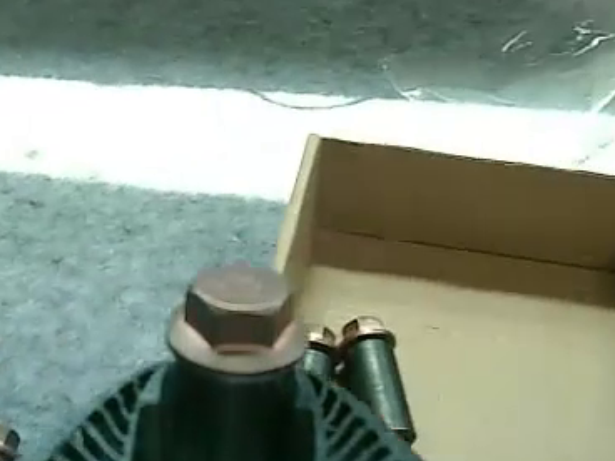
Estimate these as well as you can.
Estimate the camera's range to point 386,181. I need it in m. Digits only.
0.285

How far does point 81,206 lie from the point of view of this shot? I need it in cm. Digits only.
31.3

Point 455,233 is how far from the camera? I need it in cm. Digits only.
29.9

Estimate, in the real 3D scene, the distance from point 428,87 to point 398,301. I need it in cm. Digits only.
13.7

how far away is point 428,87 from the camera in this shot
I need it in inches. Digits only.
14.9

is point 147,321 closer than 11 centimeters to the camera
No.

